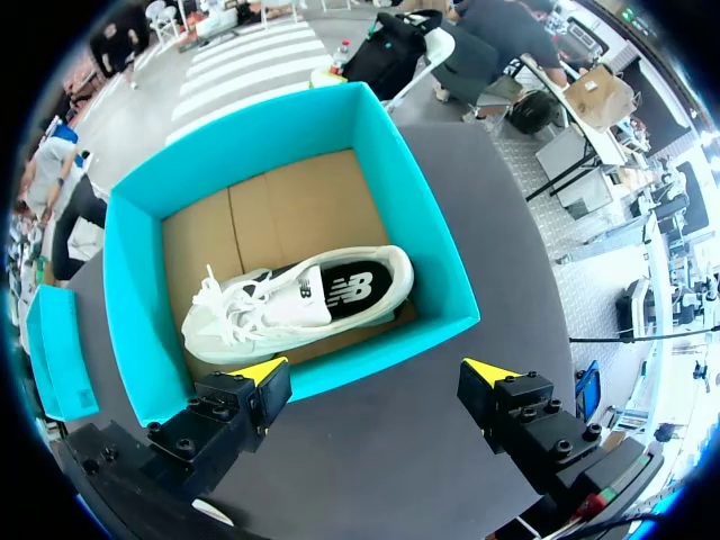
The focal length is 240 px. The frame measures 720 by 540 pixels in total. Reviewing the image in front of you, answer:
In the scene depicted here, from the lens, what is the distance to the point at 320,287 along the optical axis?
0.20 m

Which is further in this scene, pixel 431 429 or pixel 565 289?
pixel 565 289

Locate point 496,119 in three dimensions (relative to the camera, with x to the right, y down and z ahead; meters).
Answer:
(0.924, -1.201, 1.344)

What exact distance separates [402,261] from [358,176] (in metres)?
0.20

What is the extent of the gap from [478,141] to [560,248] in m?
1.52

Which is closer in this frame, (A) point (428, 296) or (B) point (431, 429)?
(A) point (428, 296)

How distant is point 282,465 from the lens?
0.25 m

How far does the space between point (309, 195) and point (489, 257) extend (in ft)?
0.99

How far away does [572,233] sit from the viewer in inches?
56.62

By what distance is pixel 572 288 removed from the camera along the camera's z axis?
4.368ft

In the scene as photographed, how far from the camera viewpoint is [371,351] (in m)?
0.21

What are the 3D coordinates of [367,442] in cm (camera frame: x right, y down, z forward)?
(-1.2, 24.0, 28.2)

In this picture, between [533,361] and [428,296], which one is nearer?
[428,296]

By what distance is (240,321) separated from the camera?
204 millimetres

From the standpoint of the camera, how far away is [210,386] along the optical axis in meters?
0.06

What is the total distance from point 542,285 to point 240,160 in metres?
0.56

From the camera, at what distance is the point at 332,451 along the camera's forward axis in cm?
27.2

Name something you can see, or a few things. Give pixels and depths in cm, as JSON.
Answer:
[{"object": "teal shoebox", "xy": [419, 219], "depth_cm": 23.0}, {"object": "white shoe", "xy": [298, 298], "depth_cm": 20.2}]
